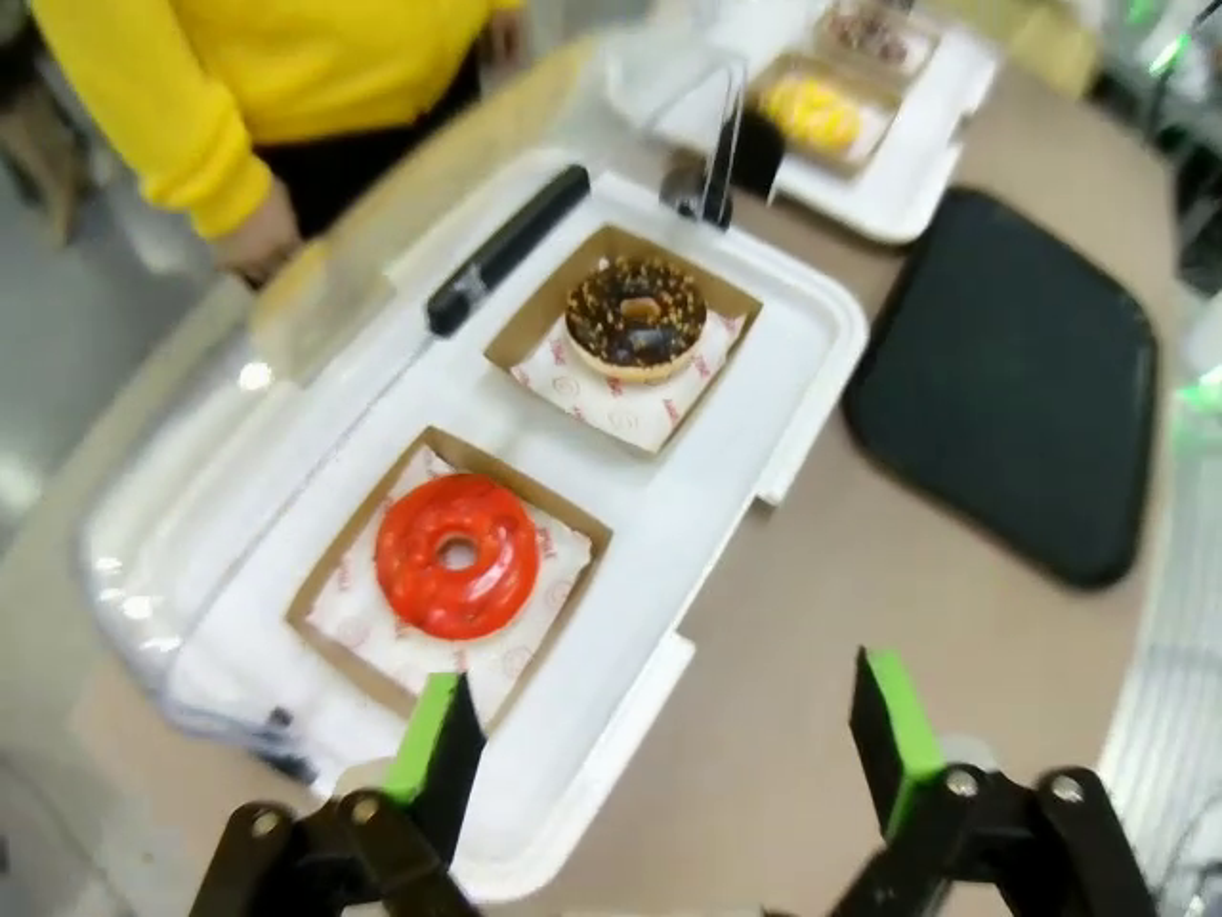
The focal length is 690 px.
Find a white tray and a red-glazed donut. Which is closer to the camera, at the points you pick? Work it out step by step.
White tray: at (642, 495), depth ≈ 41.9 cm
Red-glazed donut: at (468, 602), depth ≈ 34.9 cm
Comparison: 34.9 < 41.9
Answer: red-glazed donut
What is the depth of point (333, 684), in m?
0.356
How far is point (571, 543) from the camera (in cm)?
39.2
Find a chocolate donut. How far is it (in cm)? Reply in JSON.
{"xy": [634, 316], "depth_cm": 44.7}
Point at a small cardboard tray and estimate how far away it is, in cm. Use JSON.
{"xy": [461, 453], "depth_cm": 39.8}
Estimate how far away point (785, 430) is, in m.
0.442
